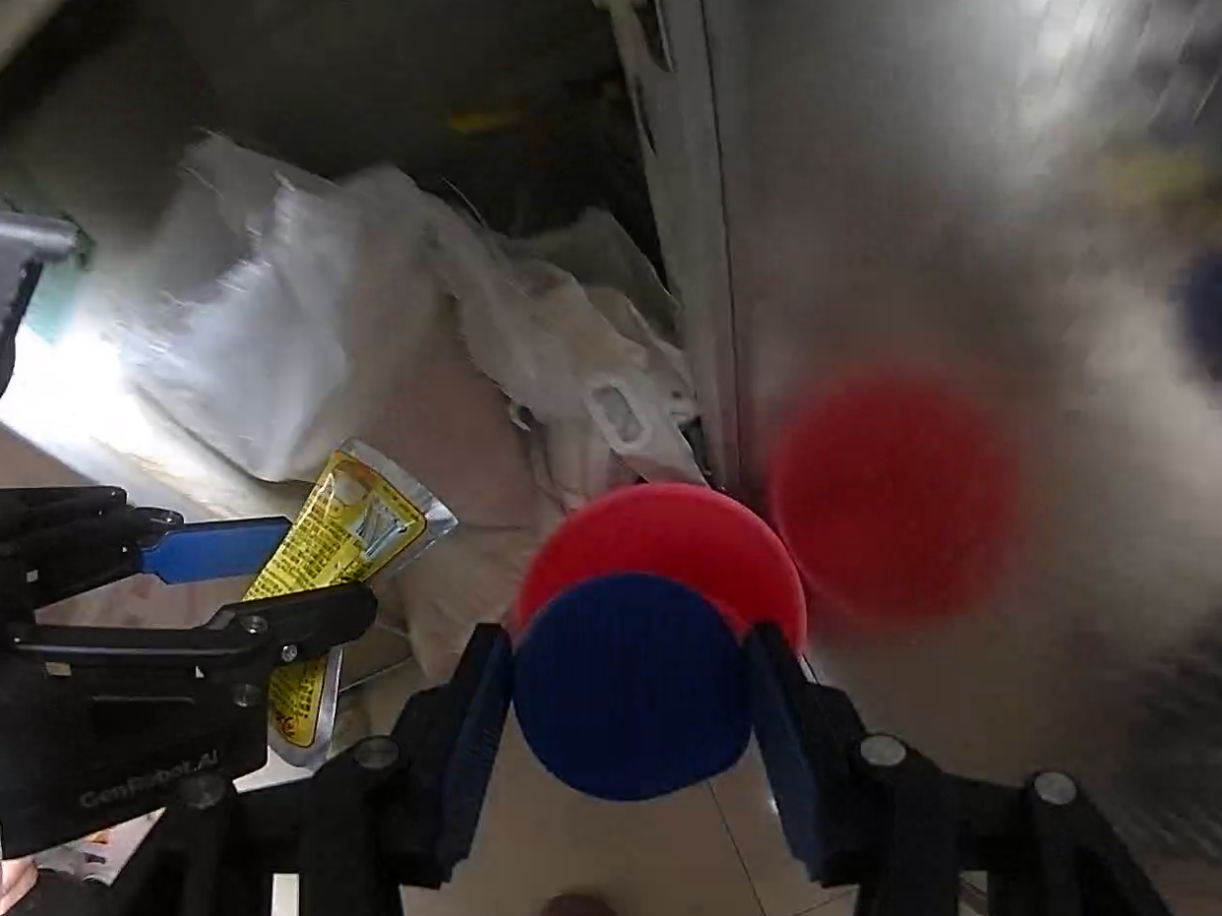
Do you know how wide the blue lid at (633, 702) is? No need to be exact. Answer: ~4cm
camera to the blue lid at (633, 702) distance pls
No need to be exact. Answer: ~10cm
